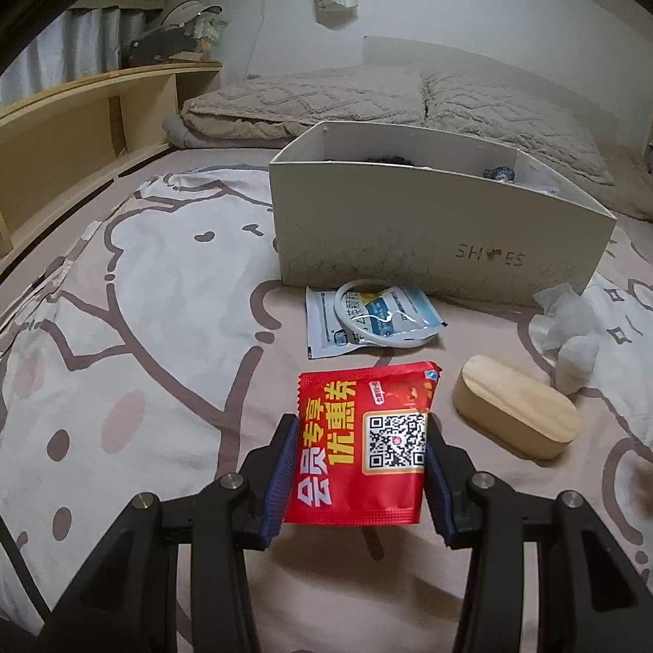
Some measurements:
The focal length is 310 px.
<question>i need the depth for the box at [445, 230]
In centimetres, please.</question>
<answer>22.1 centimetres, roughly.</answer>
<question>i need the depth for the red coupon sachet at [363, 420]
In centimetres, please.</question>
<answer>10.7 centimetres, roughly.</answer>
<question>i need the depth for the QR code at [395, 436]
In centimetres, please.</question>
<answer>10.1 centimetres, roughly.</answer>
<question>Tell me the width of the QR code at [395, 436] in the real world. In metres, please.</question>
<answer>Probably around 0.020 metres.</answer>
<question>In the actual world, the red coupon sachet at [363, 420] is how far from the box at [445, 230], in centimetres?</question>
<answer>Somewhere around 17.6 centimetres.</answer>
